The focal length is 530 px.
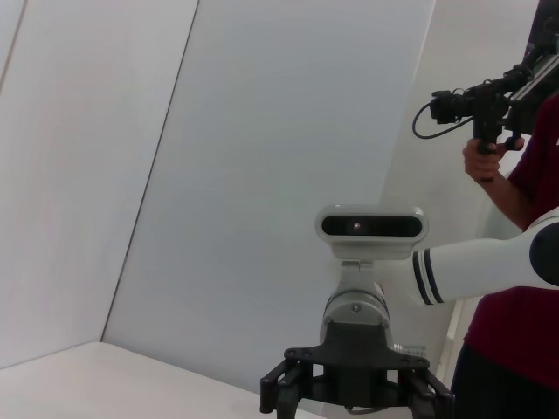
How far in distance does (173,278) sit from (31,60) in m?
0.429

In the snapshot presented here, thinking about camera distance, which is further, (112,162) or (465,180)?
(465,180)

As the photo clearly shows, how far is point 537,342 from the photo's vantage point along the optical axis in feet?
3.079

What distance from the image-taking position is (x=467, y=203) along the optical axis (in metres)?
1.882

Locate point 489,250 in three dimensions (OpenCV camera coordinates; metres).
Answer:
(0.229, 0.042, 0.569)

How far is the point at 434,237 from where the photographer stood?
1.886 m

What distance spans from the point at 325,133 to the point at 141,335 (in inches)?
17.98

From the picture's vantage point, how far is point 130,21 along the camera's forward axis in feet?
2.447

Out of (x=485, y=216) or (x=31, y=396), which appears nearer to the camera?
(x=31, y=396)

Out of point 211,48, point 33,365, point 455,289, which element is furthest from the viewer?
point 211,48

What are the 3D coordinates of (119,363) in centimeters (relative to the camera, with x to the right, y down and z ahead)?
(-23.8, 23.4, 82.4)

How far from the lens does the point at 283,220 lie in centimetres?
87.8

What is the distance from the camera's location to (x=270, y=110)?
2.947 ft

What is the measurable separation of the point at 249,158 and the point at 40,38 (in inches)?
15.33

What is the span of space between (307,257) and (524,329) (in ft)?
1.388

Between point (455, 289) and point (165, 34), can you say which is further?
point (165, 34)

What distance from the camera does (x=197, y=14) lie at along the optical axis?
925 millimetres

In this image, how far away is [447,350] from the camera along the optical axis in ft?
5.632

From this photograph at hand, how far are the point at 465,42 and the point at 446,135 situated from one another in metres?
0.343

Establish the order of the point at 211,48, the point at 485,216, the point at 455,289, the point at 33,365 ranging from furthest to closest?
the point at 485,216, the point at 211,48, the point at 33,365, the point at 455,289

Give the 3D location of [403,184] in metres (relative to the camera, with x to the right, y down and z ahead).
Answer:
(0.468, -0.098, 1.920)

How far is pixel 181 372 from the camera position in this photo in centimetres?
85.5

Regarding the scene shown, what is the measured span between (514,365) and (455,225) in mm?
969
